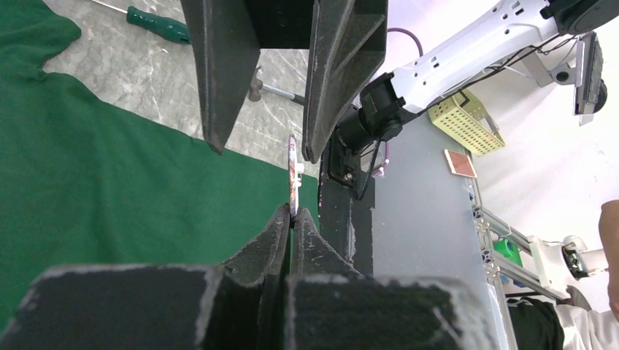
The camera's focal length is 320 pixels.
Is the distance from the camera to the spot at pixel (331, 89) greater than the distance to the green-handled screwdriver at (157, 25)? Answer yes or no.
No.
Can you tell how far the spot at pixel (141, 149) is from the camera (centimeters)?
35 cm.
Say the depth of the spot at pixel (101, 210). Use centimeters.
30 cm.
